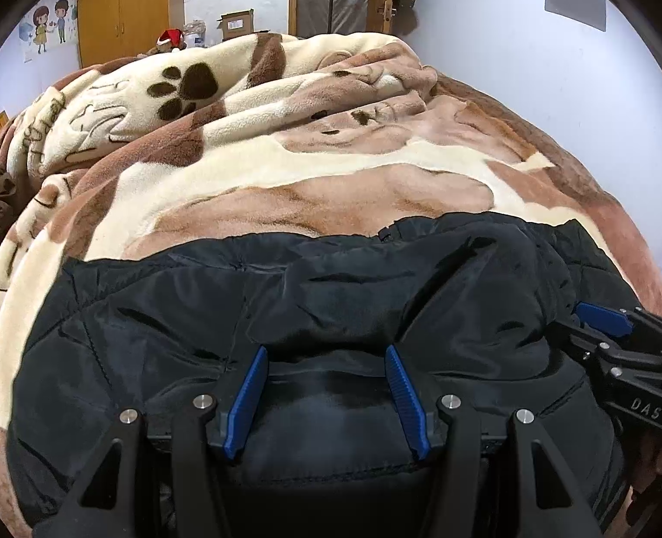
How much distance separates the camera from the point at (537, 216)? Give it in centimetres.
27.1
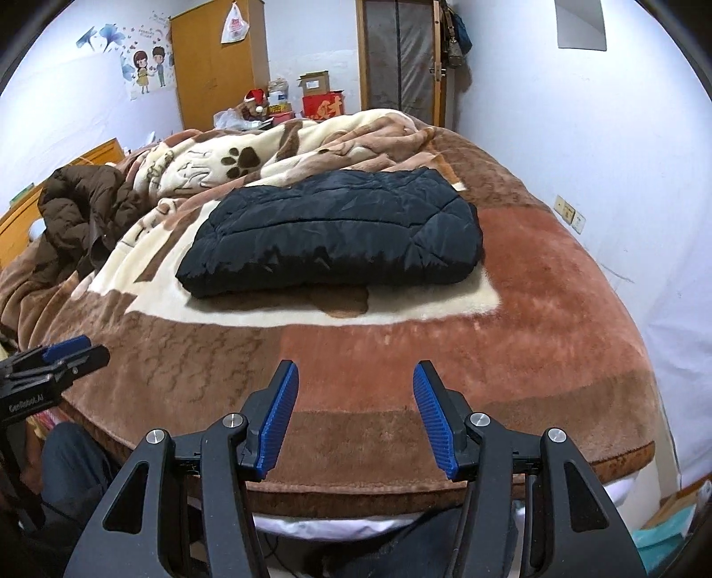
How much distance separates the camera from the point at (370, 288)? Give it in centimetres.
43.3
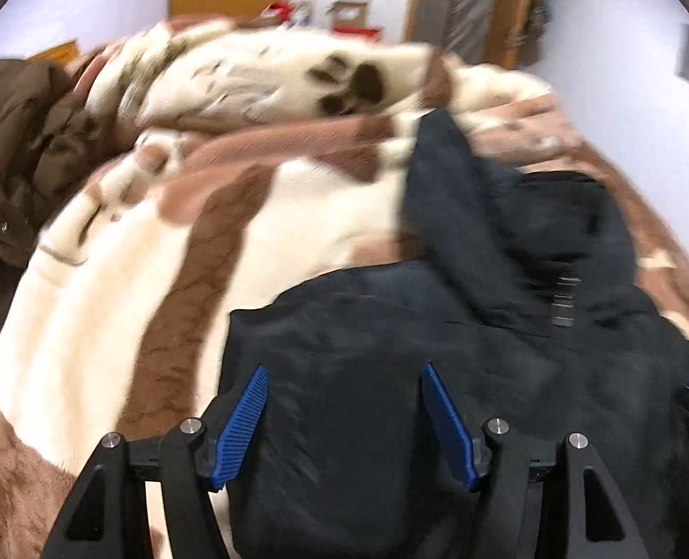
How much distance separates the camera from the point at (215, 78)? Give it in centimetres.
33.9
